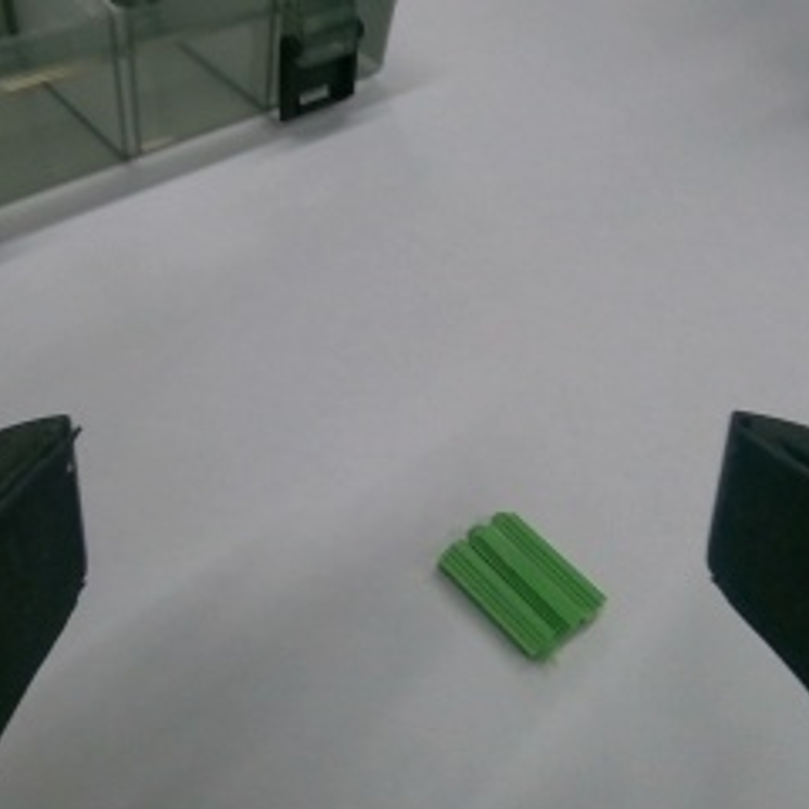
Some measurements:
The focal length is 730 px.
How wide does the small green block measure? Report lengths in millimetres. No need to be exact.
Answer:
~25 mm.
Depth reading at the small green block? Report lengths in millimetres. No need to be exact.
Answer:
~137 mm.
